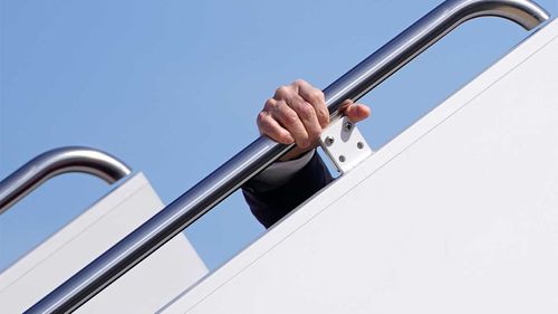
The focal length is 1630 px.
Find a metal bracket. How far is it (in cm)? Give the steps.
Position in the image: (344, 144)
Endpoints: (332, 123), (356, 164)
Apparent size = √((356 − 332)² + (164 − 123)²) = 48 px
Real size ≈ 7.0 cm
Distance = focal length × real size ÷ apparent size = 1630 × 7.0 ÷ 48 = 237.7 cm
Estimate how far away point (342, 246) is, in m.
2.245
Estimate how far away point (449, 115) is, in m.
2.320
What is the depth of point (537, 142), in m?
2.321
